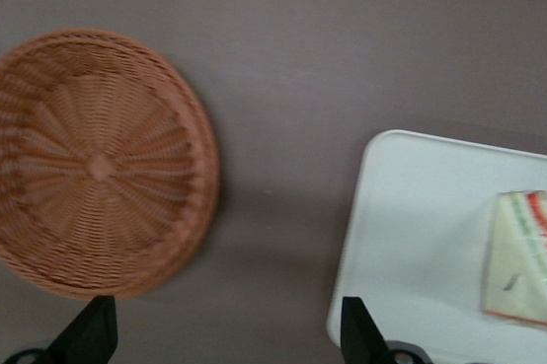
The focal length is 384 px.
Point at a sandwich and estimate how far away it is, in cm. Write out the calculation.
Pixel: (530, 262)
Opposite edges: (527, 192), (527, 321)
Span in pixels = 321 - 192 = 129 px
Physical span: about 13.5 cm
Depth = focal length * physical span / span in pixels = 384 * 13.5 / 129 = 40.2 cm
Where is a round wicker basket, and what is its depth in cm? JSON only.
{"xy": [90, 164], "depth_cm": 45.1}
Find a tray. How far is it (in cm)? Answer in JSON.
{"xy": [416, 233], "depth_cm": 43.5}
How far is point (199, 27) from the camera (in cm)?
43.0
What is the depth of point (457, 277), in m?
0.438
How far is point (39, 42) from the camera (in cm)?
39.7
